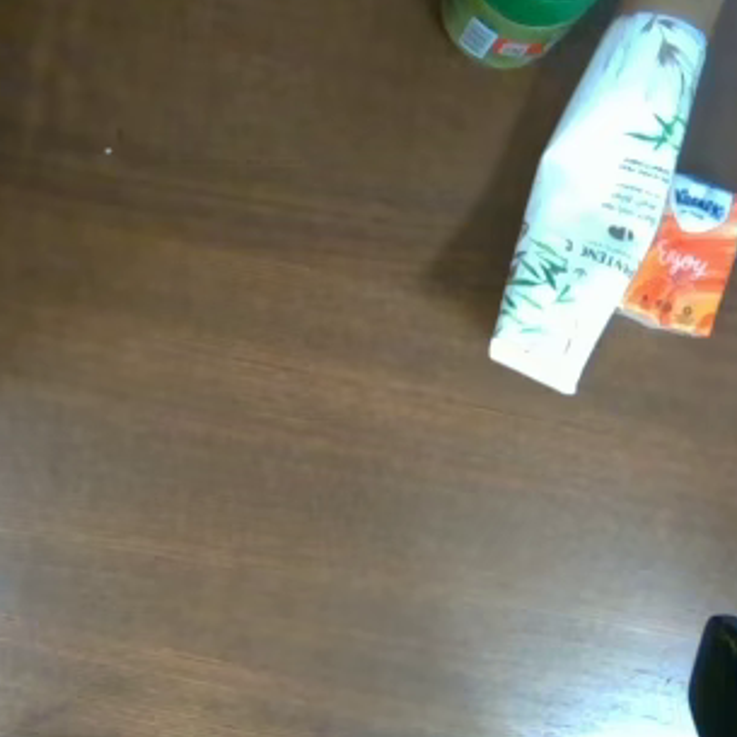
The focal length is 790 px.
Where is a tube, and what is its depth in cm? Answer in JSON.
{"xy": [607, 165], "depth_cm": 39.0}
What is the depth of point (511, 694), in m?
0.434
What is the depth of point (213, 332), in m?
0.418
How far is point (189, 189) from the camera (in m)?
0.415
